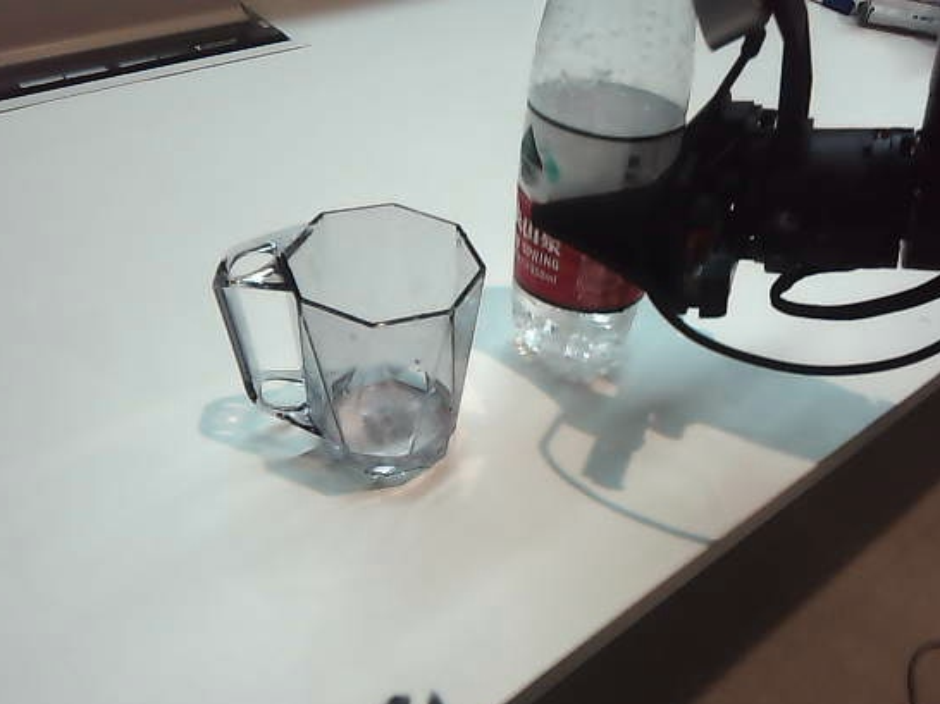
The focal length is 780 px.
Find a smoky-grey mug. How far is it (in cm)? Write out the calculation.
Position in the image: (377, 336)
Edge pixels: (218, 308), (469, 361)
Size in the image = √((469 − 218)² + (361 − 308)²) = 257 px
True size ≈ 10.6 cm
Distance from the camera = focal length × true size ÷ size in the image = 780 × 10.6 ÷ 257 = 32.2 cm
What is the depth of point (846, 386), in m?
0.44
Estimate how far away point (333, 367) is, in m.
0.31
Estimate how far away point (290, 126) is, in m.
0.58
